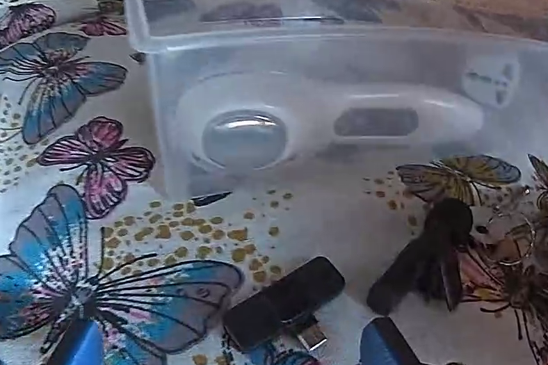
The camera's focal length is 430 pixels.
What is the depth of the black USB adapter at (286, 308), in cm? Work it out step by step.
Physical size ≈ 2.6 cm
Edges: (272, 284), (312, 349)
Size in pixels = √((312 - 272)² + (349 - 284)²) = 76 px
Distance = focal length · physical size / size in pixels = 430 · 2.6 / 76 = 14.7 cm
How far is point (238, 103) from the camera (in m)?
0.147
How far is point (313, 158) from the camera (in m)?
0.174
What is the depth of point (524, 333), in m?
0.134
